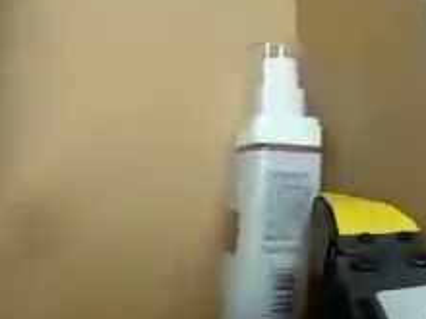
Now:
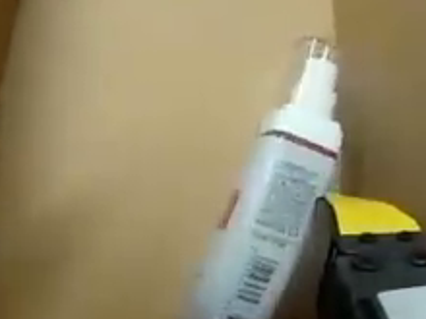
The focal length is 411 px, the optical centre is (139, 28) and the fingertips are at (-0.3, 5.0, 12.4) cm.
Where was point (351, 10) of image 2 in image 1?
[315, 10]
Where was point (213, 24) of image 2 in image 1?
[176, 20]
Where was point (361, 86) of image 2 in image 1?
[327, 87]
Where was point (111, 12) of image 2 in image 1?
[72, 4]
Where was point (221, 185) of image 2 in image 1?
[198, 184]
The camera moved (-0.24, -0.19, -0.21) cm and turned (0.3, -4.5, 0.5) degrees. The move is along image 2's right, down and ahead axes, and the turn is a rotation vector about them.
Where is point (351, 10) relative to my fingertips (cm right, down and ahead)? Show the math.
In image 1: (315, 10)
Lens distortion: too large to triangulate
Depth ≈ 15.8 cm
Right of the camera ≈ 9.0 cm
Down from the camera ≈ -0.7 cm
From the fingertips = (right, down, depth) - fingertips = (9.0, -0.7, 15.8) - (-0.3, 5.0, 12.4) = (9.3, -5.7, 3.4) cm
Between the fingers? no
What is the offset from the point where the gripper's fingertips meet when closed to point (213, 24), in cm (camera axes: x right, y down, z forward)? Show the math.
In image 1: (176, 20)
Lens distortion: small
With the camera's turn undone = (176, 20) rotated by (-0.3, 4.5, -0.5) degrees = (209, 22)
Disparity in x = 209 - 213 = -4 px, too small to triangulate
Depth ≈ 17.6 cm
Right of the camera = (x - centre x) × depth / focal length = (213 - 139) × 17.6 / 411 = 3.2 cm
Down from the camera = (y - centre y) × depth / focal length = (24 - 28) × 17.6 / 411 = -0.2 cm
From the fingertips = (right, down, depth) - fingertips = (3.2, -0.2, 17.6) - (-0.3, 5.0, 12.4) = (3.5, -5.2, 5.2) cm
Between the fingers? no
